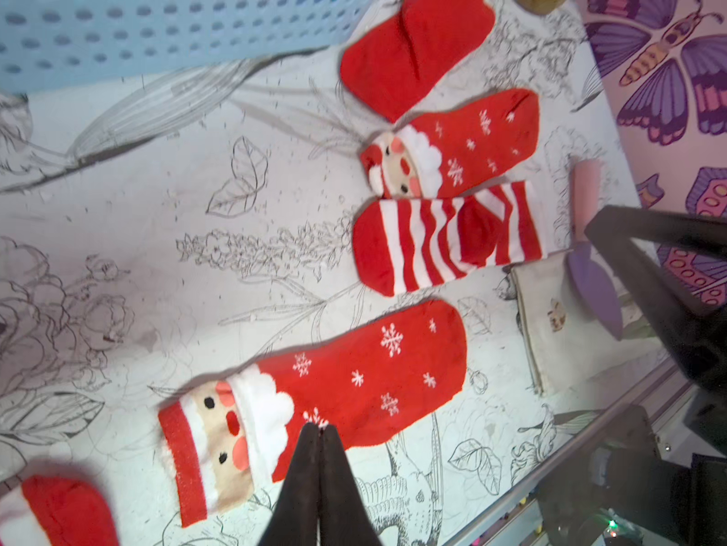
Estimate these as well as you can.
[request] For my depth test, please say which of the pale cloth pouch at (546, 326) and the spot at pixel (101, 236) is the farther object.
[reply] the pale cloth pouch at (546, 326)
[request] How far does the Santa-cuffed snowflake sock at (362, 378) lie from the point of view of this shot? Answer in centimetres.
[reply] 25.0 centimeters
[request] Say how far the Santa-cuffed snowflake sock at (362, 378) is from the pale cloth pouch at (546, 326). Answer in centimetres.
[reply] 23.4 centimeters
[request] How much farther off is the spot at pixel (582, 209) than the spot at pixel (172, 156)? Answer in centimetres.
[reply] 22.2 centimeters
[request] How far away does the spot at pixel (33, 118) sit from the point where this was shot? Answer in centimetres.
[reply] 16.3 centimeters
